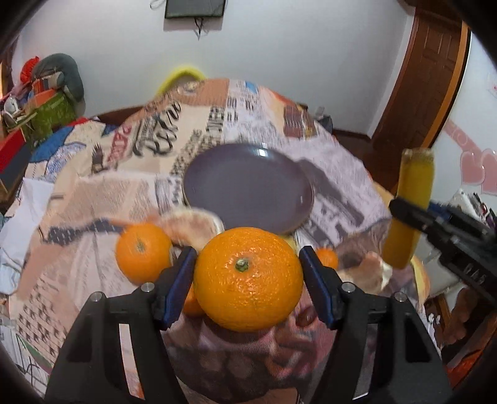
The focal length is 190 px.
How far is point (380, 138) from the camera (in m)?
1.812
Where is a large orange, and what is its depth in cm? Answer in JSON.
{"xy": [247, 275], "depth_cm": 8.6}
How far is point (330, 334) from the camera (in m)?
0.148
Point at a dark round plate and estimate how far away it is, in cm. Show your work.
Location: (251, 185)
Edges: (183, 181), (313, 193)
Apparent span = √((313 - 183)² + (193 - 181)²) = 131 px
Real span ≈ 19.4 cm
Depth = focal length × real span / apparent span = 190 × 19.4 / 131 = 28.1 cm
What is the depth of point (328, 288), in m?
0.073
